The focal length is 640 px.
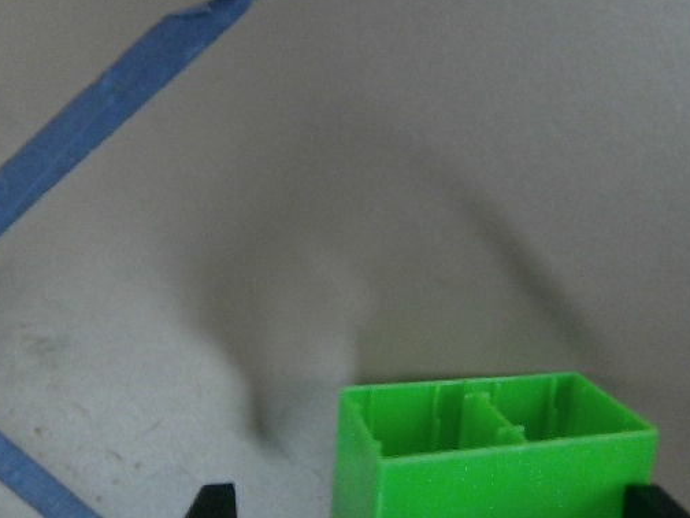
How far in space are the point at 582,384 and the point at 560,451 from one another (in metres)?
0.030

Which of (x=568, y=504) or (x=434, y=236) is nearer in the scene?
(x=568, y=504)

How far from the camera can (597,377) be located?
0.160 m

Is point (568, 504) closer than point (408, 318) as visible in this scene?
Yes

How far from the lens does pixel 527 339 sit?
0.514 ft

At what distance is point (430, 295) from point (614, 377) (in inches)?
2.11

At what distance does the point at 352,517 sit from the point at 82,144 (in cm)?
10.0

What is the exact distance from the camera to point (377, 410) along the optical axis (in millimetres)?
145

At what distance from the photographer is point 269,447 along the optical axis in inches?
6.34

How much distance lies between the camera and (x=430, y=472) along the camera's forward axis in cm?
12.1

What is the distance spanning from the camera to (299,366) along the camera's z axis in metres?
0.156

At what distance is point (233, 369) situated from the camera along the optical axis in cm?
15.5

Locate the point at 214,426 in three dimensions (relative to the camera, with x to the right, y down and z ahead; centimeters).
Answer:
(-3.2, 4.1, 15.9)

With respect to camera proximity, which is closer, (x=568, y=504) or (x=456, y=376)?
(x=568, y=504)

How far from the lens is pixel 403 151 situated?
0.144 m

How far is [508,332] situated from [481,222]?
2.9 centimetres

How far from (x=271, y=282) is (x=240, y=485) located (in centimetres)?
5.5

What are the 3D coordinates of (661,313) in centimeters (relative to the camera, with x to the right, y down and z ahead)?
(8.0, 1.4, 15.6)

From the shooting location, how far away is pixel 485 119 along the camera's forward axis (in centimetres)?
14.3

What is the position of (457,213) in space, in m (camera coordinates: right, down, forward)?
(0.026, -0.011, 0.148)

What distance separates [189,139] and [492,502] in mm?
99
